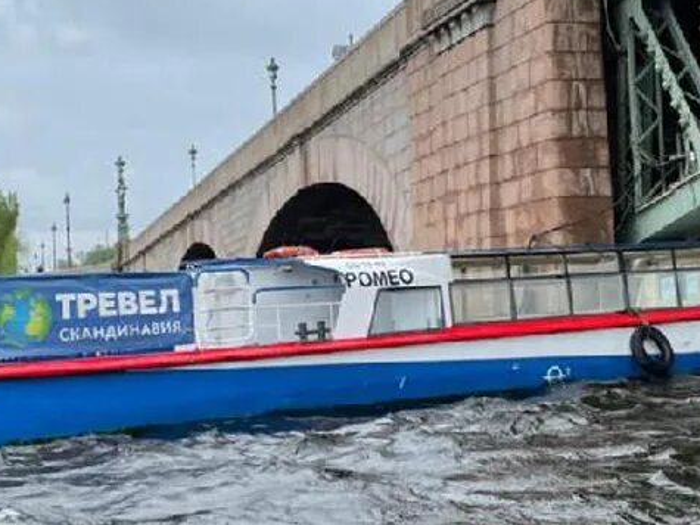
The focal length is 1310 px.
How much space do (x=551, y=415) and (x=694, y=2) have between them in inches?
328

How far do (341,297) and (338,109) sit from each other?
13.2 metres

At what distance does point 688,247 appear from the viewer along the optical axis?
18632mm

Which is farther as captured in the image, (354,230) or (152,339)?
(354,230)

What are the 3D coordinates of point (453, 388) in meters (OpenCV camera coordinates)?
(1.38, 1.67, 17.43)

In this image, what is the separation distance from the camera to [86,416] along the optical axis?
16.1 meters

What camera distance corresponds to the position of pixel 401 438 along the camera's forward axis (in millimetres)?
13972

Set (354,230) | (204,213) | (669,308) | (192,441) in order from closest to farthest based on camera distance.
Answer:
(192,441) < (669,308) < (354,230) < (204,213)

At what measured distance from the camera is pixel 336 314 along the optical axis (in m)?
17.5

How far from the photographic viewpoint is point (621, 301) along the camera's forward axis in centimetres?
1830

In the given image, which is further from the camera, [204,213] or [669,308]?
[204,213]

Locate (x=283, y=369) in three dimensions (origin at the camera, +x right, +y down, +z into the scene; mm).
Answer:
(-838, 1358, 16857)

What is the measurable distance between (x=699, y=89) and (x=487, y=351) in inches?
191

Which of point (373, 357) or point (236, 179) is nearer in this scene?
point (373, 357)

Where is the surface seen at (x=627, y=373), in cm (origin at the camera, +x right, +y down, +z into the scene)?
(384, 154, 1811)

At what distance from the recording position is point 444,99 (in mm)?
22721

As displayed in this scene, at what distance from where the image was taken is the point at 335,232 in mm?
42780

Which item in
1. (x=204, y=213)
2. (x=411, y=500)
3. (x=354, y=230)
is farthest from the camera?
(x=204, y=213)

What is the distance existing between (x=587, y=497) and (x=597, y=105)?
35.9ft

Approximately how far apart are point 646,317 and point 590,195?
225 centimetres

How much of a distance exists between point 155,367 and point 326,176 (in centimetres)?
1607

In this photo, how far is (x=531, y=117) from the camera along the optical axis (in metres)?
19.9

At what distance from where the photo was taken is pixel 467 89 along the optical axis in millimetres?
21769
